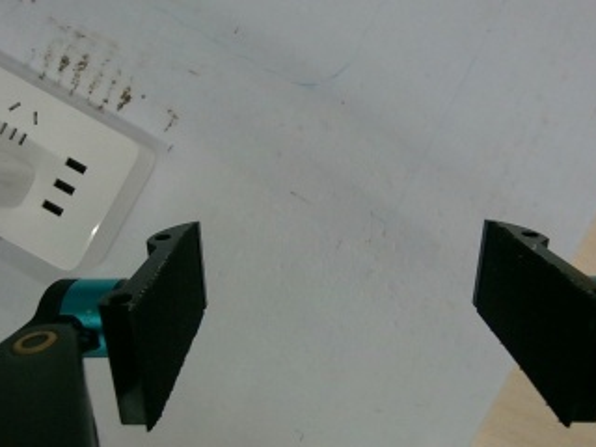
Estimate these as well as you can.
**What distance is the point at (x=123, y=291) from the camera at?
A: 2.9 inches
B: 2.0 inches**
A

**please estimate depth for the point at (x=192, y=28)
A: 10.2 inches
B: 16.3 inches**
A

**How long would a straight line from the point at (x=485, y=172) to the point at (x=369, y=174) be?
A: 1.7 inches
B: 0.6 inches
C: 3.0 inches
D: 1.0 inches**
C

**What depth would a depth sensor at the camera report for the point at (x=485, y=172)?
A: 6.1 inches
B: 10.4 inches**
B

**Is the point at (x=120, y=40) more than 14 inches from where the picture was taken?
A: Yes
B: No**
B

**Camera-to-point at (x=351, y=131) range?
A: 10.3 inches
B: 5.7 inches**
A

